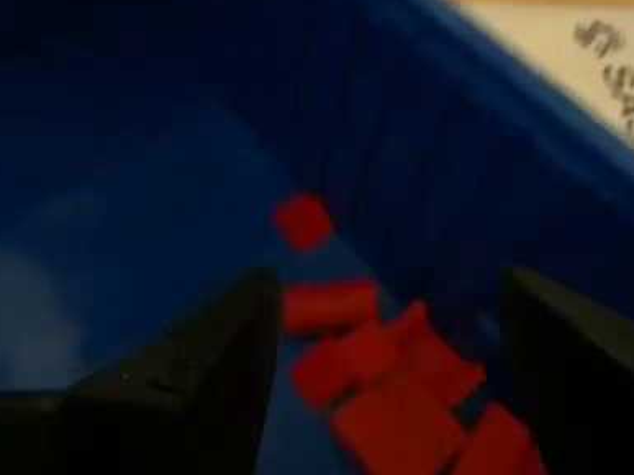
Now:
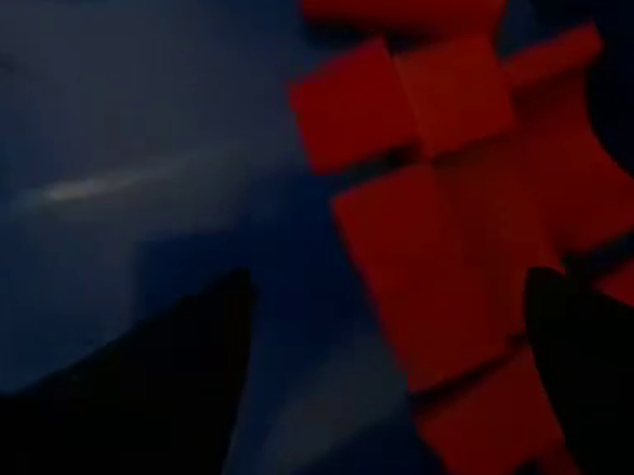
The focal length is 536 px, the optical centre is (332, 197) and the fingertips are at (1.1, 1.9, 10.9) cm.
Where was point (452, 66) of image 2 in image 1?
[364, 338]
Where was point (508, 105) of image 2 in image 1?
[393, 346]
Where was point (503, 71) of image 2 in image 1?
[387, 333]
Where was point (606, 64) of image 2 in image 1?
[433, 311]
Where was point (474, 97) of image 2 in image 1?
[377, 348]
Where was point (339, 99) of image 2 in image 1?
[315, 368]
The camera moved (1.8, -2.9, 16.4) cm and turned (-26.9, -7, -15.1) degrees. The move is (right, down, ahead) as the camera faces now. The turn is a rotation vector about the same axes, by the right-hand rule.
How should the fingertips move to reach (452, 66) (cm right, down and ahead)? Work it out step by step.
In image 1: (364, 338)
Lens distortion: too large to triangulate
Estimated depth ≈ 15.3 cm
Right of the camera = (x - centre x) × depth / focal length = (452 - 332) × 15.3 / 536 = 3.4 cm
Down from the camera = (y - centre y) × depth / focal length = (66 - 197) × 15.3 / 536 = -3.7 cm
From the fingertips = (right, down, depth) - fingertips = (3.4, -3.7, 15.3) - (1.1, 1.9, 10.9) = (2.3, -5.6, 4.4) cm
Between the fingers? no
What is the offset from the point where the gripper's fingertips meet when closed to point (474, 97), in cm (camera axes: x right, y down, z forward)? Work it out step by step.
In image 1: (377, 348)
Lens distortion: small, but there's too little parallax to triangulate reliably
Estimated depth ≈ 15.4 cm
Right of the camera = (x - centre x) × depth / focal length = (474 - 332) × 15.4 / 536 = 4.1 cm
Down from the camera = (y - centre y) × depth / focal length = (97 - 197) × 15.4 / 536 = -2.9 cm
From the fingertips = (right, down, depth) - fingertips = (4.1, -2.9, 15.4) - (1.1, 1.9, 10.9) = (3.0, -4.8, 4.5) cm
Between the fingers? no
